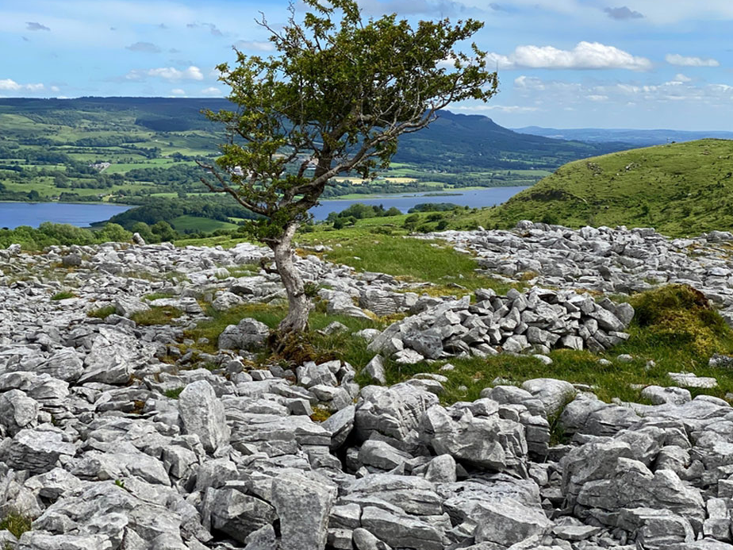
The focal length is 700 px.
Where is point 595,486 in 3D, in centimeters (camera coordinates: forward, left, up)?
(1154, -371, -343)

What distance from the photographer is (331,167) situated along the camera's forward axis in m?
26.1

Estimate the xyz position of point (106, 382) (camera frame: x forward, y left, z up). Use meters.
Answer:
(18.79, 6.96, -2.87)

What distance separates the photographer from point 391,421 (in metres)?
14.8

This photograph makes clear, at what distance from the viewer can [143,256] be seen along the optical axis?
45433 mm

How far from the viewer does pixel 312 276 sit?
3690 cm

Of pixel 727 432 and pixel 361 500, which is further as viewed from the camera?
pixel 727 432

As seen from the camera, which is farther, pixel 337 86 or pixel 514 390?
pixel 337 86

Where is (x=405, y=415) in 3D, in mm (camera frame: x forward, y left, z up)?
(15303, -847, -3036)

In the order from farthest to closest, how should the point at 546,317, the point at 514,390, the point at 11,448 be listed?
the point at 546,317 > the point at 514,390 > the point at 11,448

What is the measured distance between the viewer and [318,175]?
25449mm

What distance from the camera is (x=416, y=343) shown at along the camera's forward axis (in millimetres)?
21598

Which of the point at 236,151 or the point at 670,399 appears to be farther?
the point at 236,151

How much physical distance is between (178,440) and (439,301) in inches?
671

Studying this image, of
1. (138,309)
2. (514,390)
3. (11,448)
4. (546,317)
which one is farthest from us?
(138,309)

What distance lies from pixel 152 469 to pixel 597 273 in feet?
110

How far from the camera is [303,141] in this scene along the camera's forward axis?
25.3m

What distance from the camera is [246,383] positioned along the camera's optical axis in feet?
62.6

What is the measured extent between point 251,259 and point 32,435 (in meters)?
31.5

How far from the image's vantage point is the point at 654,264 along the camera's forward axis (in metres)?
43.3

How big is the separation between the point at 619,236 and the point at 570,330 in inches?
1410

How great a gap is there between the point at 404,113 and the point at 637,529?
18.7 m

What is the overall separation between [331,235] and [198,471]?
45.2 m
